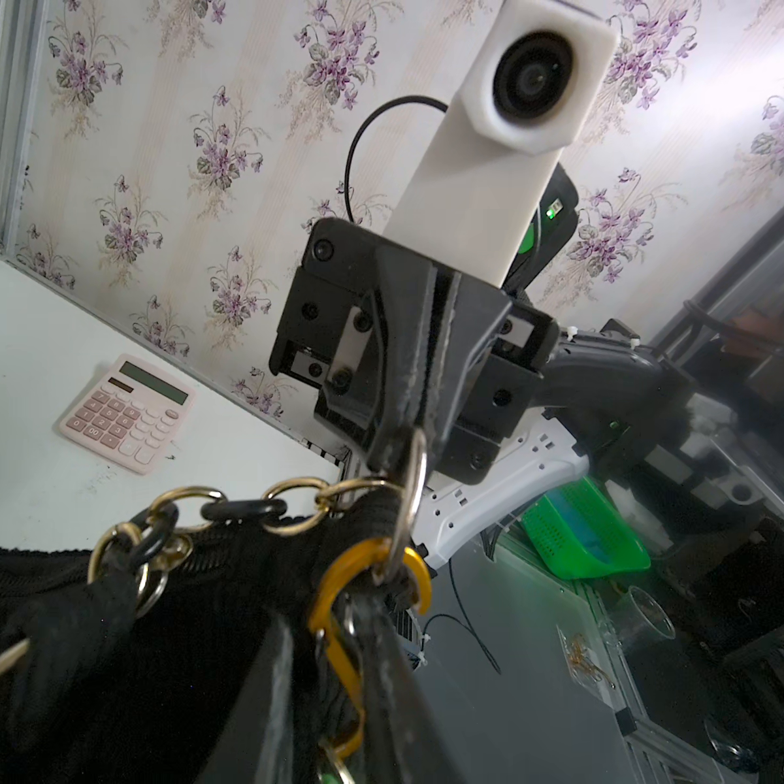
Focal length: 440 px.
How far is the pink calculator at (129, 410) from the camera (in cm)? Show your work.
True size ≈ 12.3 cm
Edge pixels: (89, 389), (175, 435)
Size in pixels = √((175 − 89)² + (435 − 389)²) = 98 px
Depth = focal length × true size / size in pixels = 440 × 12.3 / 98 = 55.2 cm
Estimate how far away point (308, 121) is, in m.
0.643
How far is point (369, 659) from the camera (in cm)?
8.1
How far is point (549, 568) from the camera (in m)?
0.846
